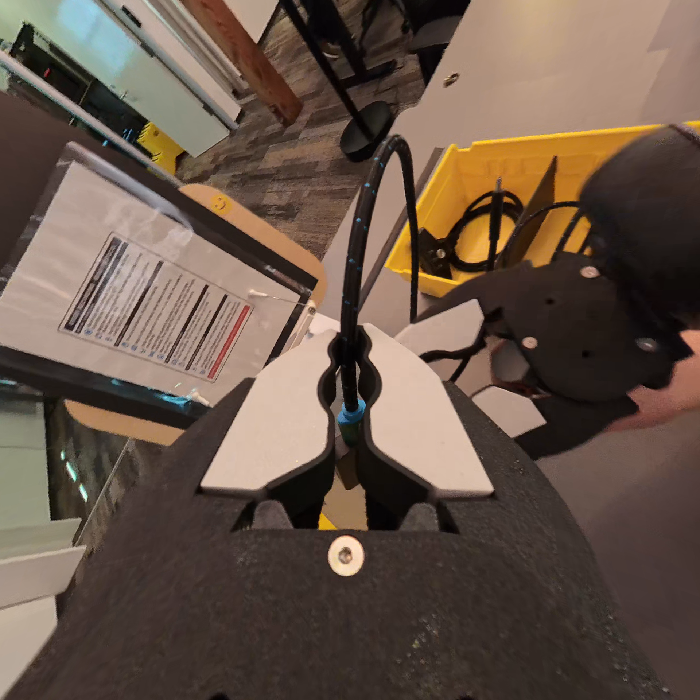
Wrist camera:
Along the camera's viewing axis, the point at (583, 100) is 457 mm out.
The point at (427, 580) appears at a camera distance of 47 mm.
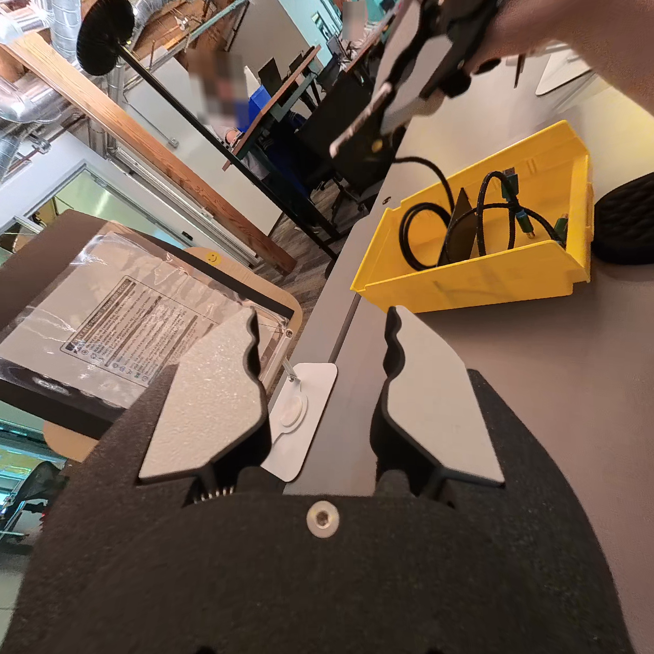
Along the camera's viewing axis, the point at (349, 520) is 49 mm out.
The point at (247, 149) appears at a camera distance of 2299 mm.
